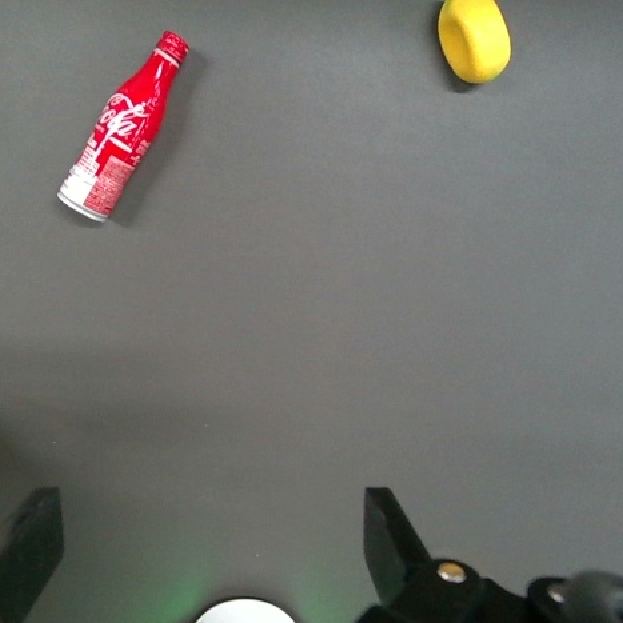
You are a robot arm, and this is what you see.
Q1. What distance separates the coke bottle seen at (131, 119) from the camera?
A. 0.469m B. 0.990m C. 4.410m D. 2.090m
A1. A. 0.469m

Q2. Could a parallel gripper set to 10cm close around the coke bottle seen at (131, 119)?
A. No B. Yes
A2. B. Yes

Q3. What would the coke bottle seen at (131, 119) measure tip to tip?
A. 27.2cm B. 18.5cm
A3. B. 18.5cm

